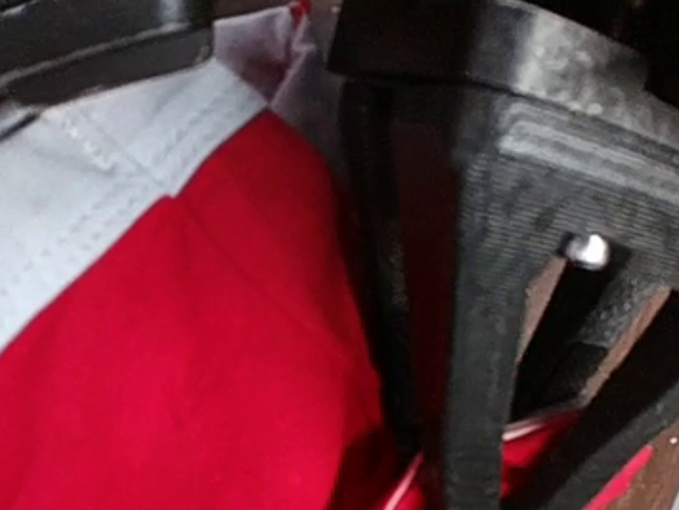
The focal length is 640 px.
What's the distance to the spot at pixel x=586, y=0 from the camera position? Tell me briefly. 6.8 centimetres.
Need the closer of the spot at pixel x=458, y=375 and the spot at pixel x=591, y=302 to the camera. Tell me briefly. The spot at pixel x=458, y=375 is closest.
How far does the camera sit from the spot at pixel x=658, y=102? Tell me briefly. That's 6.3 centimetres.
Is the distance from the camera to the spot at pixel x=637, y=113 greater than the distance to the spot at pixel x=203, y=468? No.
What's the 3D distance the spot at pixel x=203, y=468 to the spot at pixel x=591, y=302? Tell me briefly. That's roughly 7.0 centimetres.
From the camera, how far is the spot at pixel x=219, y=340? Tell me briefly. The depth is 9.2 centimetres.
